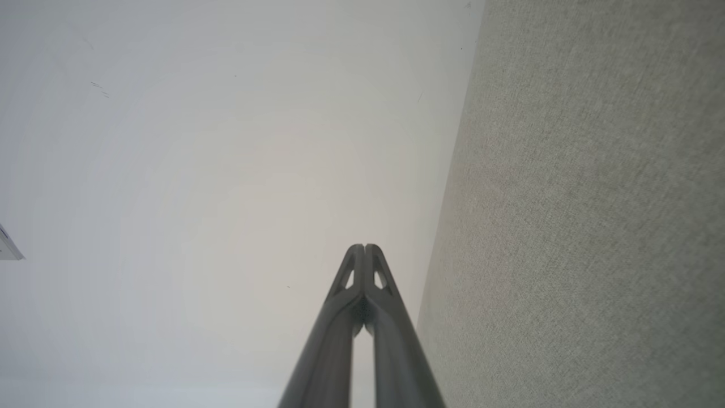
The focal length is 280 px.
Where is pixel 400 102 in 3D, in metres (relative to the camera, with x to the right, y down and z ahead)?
(0.072, -0.188, 0.518)

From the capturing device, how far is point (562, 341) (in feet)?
0.538

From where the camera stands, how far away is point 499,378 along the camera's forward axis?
0.235 m

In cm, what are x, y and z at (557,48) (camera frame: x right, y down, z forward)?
(12.2, -9.7, 17.0)

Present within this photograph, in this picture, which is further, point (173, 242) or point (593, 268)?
point (173, 242)

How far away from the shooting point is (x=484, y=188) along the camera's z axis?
265 mm

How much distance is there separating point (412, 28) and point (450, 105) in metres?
0.151

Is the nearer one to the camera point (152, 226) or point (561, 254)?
point (561, 254)

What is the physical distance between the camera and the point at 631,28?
121 mm

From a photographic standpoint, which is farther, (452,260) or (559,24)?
(452,260)

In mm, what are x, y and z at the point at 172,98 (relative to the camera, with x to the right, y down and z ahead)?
(-327, -183, 476)

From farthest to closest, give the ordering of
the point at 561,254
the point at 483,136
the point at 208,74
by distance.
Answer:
the point at 208,74 > the point at 483,136 > the point at 561,254

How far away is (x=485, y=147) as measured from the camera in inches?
10.46

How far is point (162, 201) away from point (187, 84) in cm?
24.0

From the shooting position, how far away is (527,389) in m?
0.197

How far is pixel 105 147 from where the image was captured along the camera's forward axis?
50.1 cm

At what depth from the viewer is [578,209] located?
15.3 cm

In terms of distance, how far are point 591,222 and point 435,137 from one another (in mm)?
431

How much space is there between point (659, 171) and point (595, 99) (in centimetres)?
5.2

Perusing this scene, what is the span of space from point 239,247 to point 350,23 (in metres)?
0.494

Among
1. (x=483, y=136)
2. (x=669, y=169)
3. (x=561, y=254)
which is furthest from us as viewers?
(x=483, y=136)

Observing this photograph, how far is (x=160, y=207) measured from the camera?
22.01 inches

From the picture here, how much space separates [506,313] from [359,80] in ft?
1.411
